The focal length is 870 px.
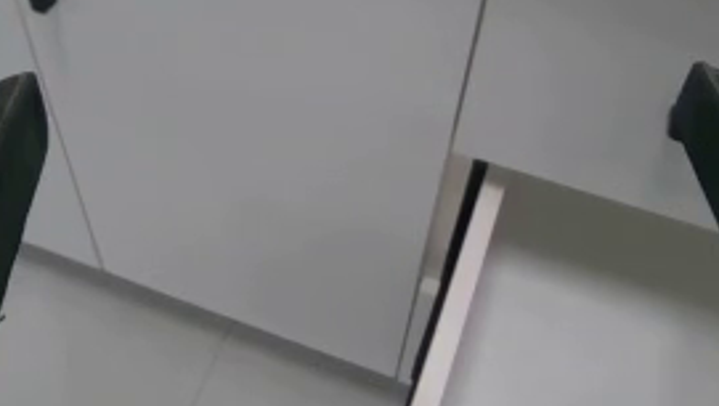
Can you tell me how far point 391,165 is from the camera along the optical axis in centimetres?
72.5

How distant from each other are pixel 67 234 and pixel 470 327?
50.5 centimetres

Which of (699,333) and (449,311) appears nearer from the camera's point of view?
(449,311)

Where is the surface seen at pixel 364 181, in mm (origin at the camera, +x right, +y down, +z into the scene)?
(2, -20, 752)

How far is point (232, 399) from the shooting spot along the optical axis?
3.704 feet

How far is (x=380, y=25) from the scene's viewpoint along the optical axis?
0.60 meters

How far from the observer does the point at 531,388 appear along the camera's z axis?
0.78m

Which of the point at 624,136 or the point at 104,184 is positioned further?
the point at 104,184

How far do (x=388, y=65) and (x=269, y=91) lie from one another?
11.6cm

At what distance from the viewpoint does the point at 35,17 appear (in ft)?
2.35

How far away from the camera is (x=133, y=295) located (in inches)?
46.92

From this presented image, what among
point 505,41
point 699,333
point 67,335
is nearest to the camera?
point 505,41

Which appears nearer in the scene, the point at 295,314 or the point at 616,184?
the point at 616,184

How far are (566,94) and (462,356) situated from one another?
28.8 cm

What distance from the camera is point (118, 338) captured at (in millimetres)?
1156

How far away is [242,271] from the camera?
0.95m

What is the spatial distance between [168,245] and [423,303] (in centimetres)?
29.0

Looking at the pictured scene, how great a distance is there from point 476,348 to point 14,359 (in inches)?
25.57

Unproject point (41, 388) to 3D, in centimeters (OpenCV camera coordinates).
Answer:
(-41.2, 23.9, 110.8)

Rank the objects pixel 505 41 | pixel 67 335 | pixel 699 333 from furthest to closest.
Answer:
pixel 67 335 → pixel 699 333 → pixel 505 41

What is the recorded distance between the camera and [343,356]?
3.364 feet

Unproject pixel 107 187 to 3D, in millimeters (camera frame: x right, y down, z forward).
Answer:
(-268, -17, 901)

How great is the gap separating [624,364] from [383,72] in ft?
1.19
